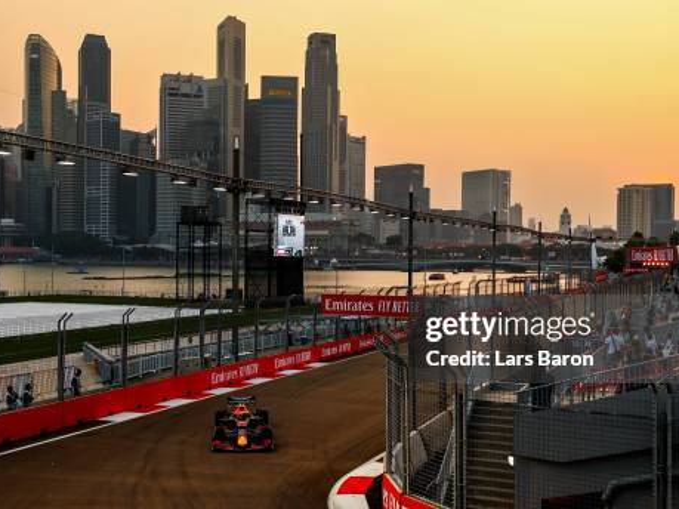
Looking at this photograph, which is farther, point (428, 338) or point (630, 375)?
point (428, 338)

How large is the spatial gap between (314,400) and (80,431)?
7.04 meters

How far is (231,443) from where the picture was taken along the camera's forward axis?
15903 millimetres

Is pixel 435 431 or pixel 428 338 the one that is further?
pixel 428 338

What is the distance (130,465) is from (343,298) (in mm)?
15303

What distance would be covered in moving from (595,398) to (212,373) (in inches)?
602

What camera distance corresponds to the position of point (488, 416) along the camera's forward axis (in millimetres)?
13004

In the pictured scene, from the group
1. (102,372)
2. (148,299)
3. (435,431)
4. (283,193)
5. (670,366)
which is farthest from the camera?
(148,299)

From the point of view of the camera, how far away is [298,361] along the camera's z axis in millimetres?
30071

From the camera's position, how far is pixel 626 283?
24.8 m

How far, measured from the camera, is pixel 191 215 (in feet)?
219

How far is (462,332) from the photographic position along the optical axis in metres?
19.2

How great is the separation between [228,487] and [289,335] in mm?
17234

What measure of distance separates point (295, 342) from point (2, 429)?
16.7 meters

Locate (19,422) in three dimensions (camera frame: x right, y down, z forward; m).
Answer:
(-7.21, 3.79, 17.31)

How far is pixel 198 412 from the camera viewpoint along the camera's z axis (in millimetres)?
20582

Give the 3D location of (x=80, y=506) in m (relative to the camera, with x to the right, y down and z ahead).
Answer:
(-4.17, 4.06, 12.36)

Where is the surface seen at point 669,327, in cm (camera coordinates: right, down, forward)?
(768, 171, 1810)

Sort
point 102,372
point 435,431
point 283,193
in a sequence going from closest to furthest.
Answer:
point 435,431, point 102,372, point 283,193

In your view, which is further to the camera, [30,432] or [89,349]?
[89,349]

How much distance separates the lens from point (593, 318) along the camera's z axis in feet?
68.3

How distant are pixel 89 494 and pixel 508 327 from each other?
30.3 ft

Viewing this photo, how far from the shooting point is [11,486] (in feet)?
44.4
